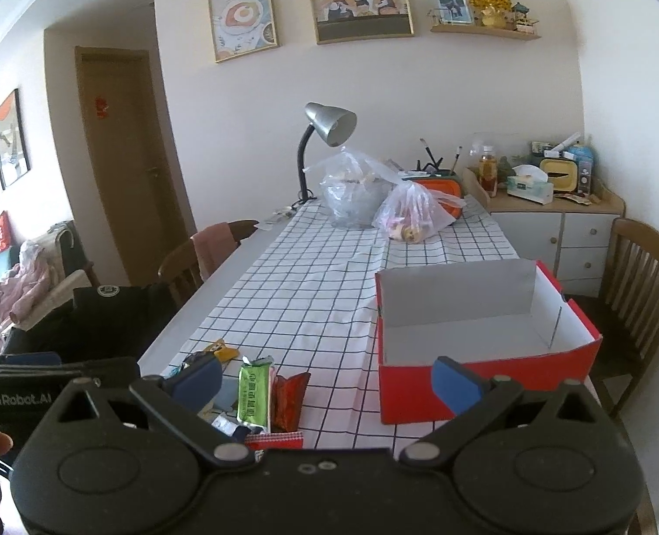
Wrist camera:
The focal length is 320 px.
State how much farther from the camera the surface at (x=357, y=136) is than the surface at (x=501, y=234).
Options: 0.84 meters | 0.42 meters
0.42 meters
Depth reading at the surface at (x=208, y=323)?
Options: 1.04 meters | 1.72 meters | 0.38 meters | 0.62 meters
0.62 meters
Can you estimate how far the surface at (x=85, y=195) is from the surface at (x=501, y=234)?
Options: 2.36 meters | 4.74 meters
2.36 meters
Depth of the surface at (x=126, y=180) from the viewer?
Options: 1.46 meters | 3.15 meters | 2.15 meters | 0.99 meters
2.15 meters
Next: the surface at (x=85, y=195) or the surface at (x=168, y=129), which is closer to the camera?
Options: the surface at (x=85, y=195) | the surface at (x=168, y=129)
the surface at (x=85, y=195)
How far from the camera would you say the surface at (x=152, y=211) is?
Options: 2.48 meters | 1.50 meters
2.48 meters
In the actual world, the surface at (x=126, y=180) is how far from the surface at (x=152, y=211)?
Options: 0.40 meters | 0.25 meters
0.40 meters
